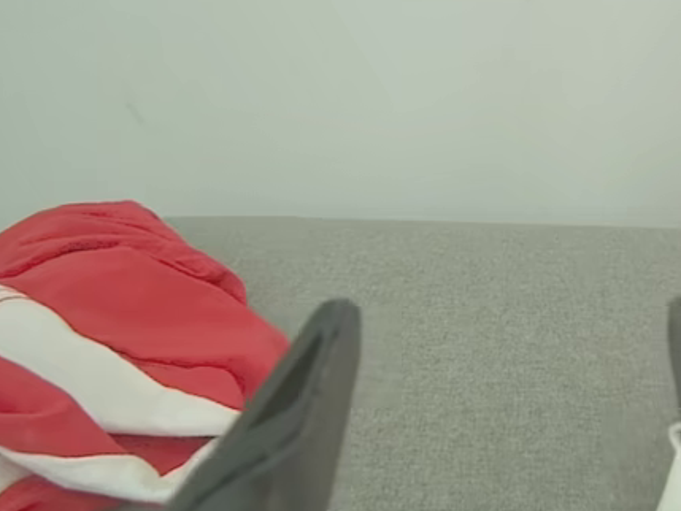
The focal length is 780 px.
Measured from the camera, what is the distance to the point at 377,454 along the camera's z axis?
0.274 meters

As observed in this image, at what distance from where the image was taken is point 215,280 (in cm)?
37.3

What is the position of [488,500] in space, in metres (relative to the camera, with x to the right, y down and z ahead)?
(0.049, 0.082, 0.247)

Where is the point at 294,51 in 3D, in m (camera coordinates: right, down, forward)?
(-0.032, -0.158, 0.622)

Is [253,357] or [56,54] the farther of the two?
[56,54]

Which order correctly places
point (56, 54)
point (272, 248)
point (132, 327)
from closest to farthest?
point (132, 327)
point (272, 248)
point (56, 54)

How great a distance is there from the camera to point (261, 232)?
0.482m

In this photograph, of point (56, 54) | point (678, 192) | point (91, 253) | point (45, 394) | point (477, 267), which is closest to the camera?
point (45, 394)

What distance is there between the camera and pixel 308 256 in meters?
0.436

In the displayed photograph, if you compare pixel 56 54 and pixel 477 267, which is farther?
pixel 56 54

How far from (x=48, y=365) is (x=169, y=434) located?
55mm

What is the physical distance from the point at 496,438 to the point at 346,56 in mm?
409

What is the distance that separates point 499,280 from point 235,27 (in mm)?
341

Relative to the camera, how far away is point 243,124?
0.653 meters

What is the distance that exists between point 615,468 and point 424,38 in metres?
0.421

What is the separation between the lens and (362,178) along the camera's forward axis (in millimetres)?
649

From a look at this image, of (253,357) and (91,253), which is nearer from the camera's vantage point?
(253,357)

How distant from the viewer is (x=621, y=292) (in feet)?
1.184

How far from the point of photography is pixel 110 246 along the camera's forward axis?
0.385 m

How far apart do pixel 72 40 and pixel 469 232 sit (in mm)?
380

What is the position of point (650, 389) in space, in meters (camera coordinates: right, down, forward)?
(0.122, 0.053, 0.285)

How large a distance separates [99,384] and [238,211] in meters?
0.405

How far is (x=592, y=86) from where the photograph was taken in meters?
0.580
